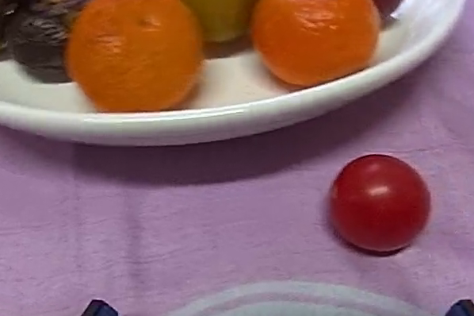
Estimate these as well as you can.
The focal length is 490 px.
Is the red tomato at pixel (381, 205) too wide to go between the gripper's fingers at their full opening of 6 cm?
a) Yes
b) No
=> b
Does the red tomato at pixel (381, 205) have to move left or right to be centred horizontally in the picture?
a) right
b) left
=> b
